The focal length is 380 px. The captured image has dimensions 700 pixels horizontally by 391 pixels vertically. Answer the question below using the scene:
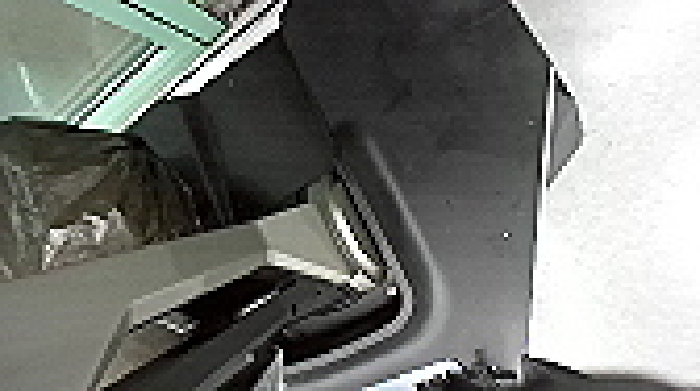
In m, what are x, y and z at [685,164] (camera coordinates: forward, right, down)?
(0.602, 0.538, -0.051)

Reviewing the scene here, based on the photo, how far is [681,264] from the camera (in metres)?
0.610

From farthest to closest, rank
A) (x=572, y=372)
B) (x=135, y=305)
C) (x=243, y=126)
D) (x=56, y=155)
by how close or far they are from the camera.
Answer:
(x=243, y=126)
(x=56, y=155)
(x=135, y=305)
(x=572, y=372)

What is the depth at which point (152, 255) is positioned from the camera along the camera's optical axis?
18.3 centimetres

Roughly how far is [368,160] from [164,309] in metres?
0.277

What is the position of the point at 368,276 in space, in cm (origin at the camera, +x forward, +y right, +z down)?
(35.0, 1.8, 7.5)

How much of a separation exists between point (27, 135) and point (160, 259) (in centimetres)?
25.3

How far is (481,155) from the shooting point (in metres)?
0.384

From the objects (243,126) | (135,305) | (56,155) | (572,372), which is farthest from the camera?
(243,126)

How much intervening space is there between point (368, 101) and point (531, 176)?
0.188 m

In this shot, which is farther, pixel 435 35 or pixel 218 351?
pixel 435 35

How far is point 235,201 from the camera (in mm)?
521

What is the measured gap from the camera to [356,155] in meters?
0.423

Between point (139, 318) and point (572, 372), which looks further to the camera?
point (139, 318)

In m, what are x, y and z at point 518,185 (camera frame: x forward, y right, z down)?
(0.369, 0.166, -0.011)

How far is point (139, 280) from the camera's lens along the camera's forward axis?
168mm

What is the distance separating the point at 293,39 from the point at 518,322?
0.406m

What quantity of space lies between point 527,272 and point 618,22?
1.712ft

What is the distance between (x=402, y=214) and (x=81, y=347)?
0.306 meters

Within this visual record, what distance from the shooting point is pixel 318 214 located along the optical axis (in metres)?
0.332

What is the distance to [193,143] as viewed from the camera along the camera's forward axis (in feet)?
1.745

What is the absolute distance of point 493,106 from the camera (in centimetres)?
38.4

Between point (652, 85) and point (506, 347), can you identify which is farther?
point (652, 85)
